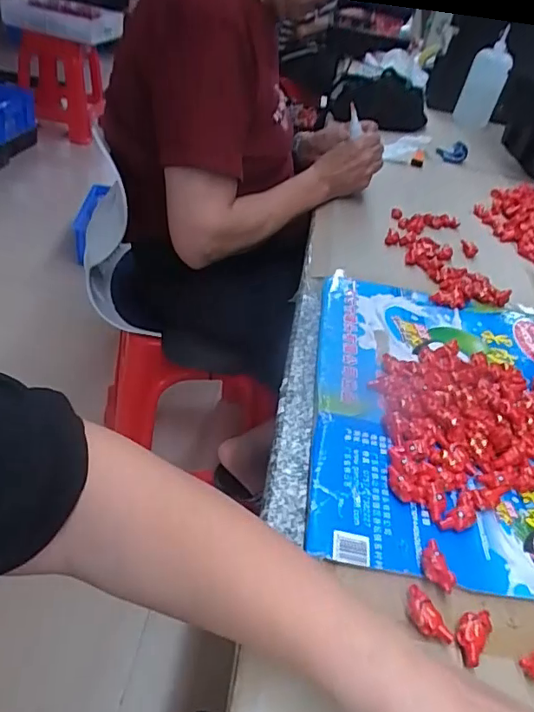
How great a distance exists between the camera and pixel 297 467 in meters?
0.445

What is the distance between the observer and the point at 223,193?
0.740 metres

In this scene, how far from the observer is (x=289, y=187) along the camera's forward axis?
2.764 ft

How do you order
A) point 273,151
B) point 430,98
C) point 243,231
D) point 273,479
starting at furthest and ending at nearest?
point 430,98, point 273,151, point 243,231, point 273,479

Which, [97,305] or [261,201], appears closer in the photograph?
[261,201]

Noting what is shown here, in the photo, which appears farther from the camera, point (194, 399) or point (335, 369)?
point (194, 399)

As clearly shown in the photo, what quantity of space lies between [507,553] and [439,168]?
0.924 m

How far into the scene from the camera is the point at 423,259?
746mm

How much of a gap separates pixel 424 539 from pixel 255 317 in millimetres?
580

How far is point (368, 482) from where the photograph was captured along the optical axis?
433mm

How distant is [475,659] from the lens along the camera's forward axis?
327 millimetres

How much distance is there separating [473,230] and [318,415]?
0.566 meters

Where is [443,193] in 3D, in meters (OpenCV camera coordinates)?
(0.363, -0.334, 1.106)

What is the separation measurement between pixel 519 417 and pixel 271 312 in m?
0.500

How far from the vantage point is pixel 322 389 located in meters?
0.517

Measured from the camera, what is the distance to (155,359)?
100.7 centimetres

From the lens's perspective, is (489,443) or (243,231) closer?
(489,443)

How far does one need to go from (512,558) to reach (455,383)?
0.594 feet

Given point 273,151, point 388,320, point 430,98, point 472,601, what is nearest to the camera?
point 472,601

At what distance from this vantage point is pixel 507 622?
35.9cm

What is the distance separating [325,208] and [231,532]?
677mm

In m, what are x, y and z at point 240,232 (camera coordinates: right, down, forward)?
(-0.038, -0.176, 0.765)

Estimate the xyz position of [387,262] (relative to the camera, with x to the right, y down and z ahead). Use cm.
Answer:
(16.7, -13.1, 74.6)
